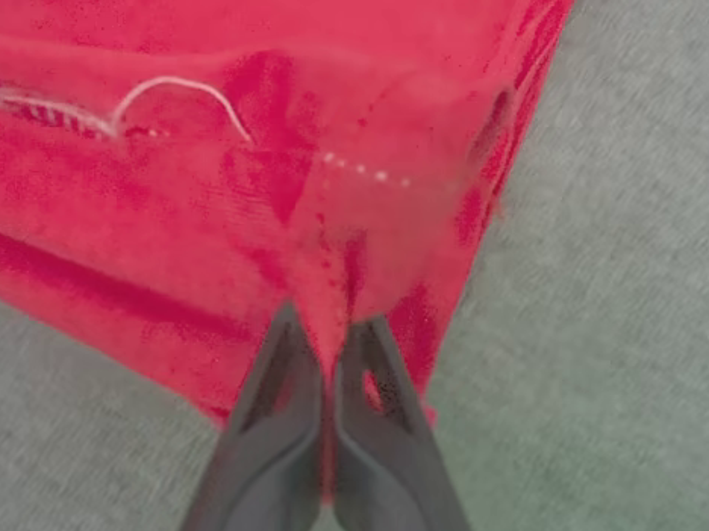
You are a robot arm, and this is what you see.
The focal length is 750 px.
### Estimate the camera's range to the spot at (590, 176). Use centimetres. Round it. Return JSON.
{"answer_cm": 17}

### What is the depth value of the spot at (58, 521) in centimetres? Round it. Return JSON.
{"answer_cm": 15}

### Report the depth value at the spot at (59, 409). Use centimetres. Round it. Return JSON.
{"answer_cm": 15}

### Calculate the distance from the spot at (59, 409) to the spot at (590, 176). Use centimetres. Round it. Return JSON.
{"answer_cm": 12}

### For this image, determine the depth of the spot at (641, 265). Use centimetres. Round it. Return JSON.
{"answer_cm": 16}

